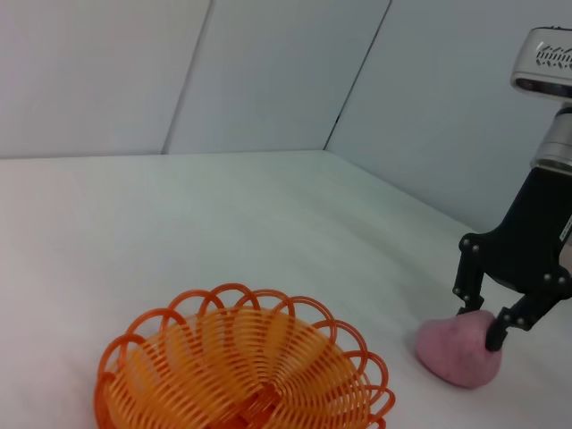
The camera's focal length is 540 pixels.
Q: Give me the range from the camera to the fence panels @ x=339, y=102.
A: not in view
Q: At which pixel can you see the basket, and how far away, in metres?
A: x=242, y=372, 0.291 m
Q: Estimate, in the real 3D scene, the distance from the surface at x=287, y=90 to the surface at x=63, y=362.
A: approximately 0.489 m
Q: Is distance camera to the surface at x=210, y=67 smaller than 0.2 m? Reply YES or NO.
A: NO
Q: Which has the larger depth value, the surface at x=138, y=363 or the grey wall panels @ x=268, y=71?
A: the grey wall panels @ x=268, y=71
